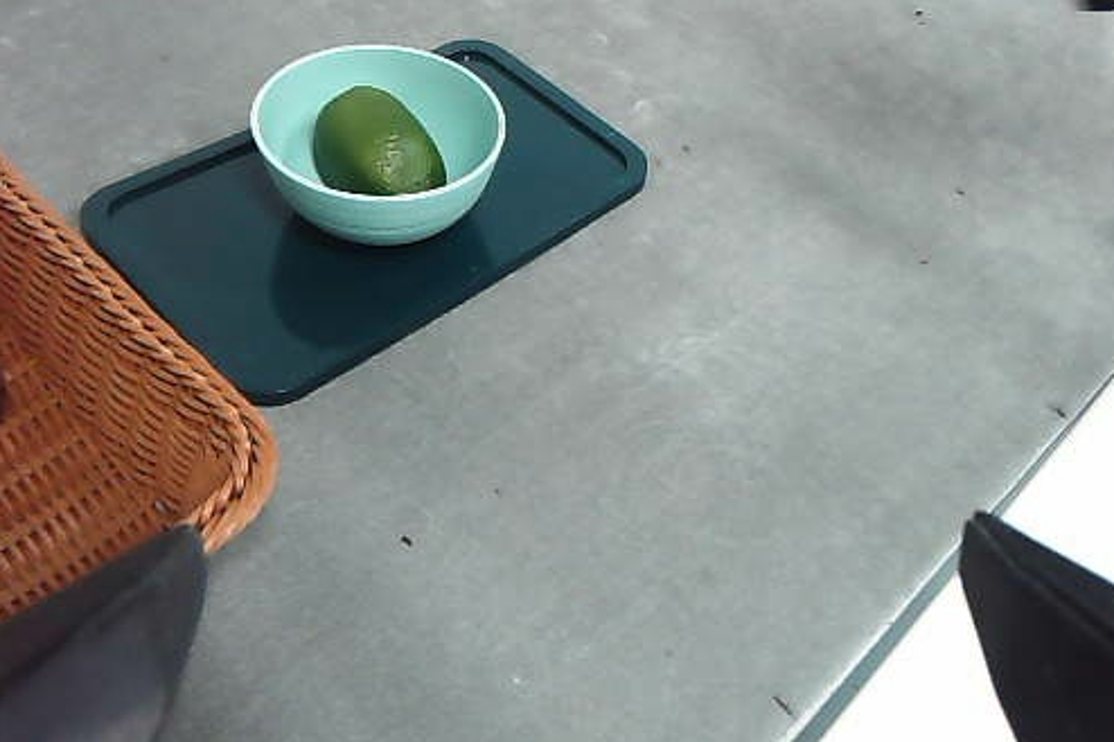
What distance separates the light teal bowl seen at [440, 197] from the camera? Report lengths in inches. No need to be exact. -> 19in
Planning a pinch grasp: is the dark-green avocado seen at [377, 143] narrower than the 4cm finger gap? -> nope
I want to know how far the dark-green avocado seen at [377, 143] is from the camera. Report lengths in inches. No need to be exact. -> 20in
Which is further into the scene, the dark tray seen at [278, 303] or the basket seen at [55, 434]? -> the dark tray
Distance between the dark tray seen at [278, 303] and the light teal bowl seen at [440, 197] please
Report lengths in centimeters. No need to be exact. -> 9cm
